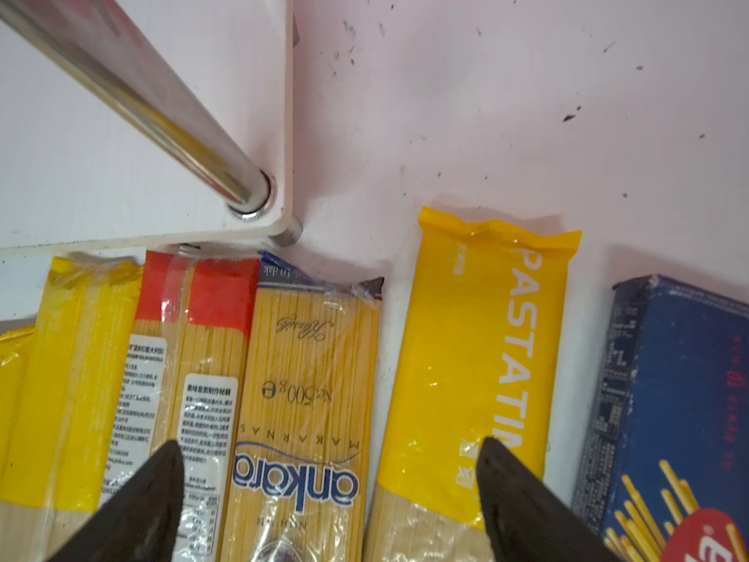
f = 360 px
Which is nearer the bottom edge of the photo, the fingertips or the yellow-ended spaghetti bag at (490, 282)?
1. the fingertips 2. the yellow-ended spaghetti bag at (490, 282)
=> 1. the fingertips
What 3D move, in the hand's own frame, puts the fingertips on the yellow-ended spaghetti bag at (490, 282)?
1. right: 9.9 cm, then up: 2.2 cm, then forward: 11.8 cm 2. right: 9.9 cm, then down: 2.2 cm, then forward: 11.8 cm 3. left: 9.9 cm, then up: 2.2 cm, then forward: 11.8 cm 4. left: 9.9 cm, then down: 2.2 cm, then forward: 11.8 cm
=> 2. right: 9.9 cm, then down: 2.2 cm, then forward: 11.8 cm
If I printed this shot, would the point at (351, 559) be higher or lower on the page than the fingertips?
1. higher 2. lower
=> 2. lower
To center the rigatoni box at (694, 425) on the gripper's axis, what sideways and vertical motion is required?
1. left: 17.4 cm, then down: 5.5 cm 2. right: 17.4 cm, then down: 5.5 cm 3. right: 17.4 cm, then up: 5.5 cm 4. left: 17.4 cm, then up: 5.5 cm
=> 2. right: 17.4 cm, then down: 5.5 cm
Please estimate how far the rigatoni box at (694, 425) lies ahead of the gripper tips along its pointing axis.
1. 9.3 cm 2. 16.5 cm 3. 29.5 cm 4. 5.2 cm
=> 4. 5.2 cm
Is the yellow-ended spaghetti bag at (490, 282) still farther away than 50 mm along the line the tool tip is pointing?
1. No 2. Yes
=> 2. Yes
